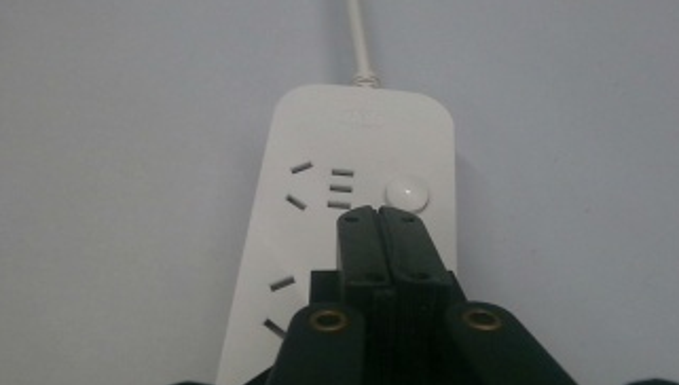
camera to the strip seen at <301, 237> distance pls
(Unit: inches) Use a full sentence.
The camera is separated from the strip seen at <301, 237> by 5.7 in.
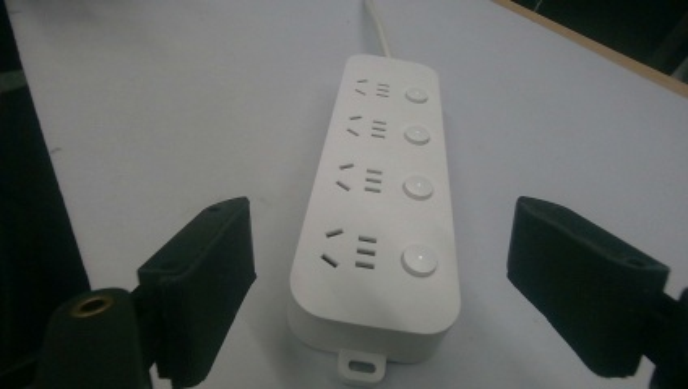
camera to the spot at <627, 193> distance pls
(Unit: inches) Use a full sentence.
The camera is separated from the spot at <627, 193> by 9.5 in.
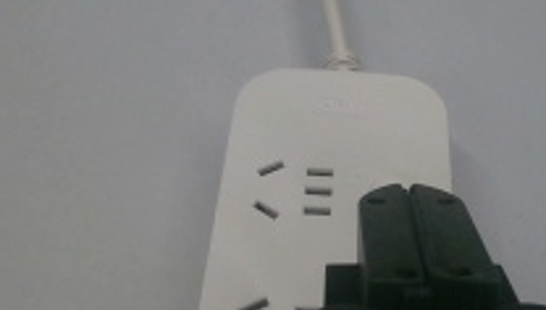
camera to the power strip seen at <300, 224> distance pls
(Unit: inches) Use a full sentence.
The camera is separated from the power strip seen at <300, 224> by 6.2 in.
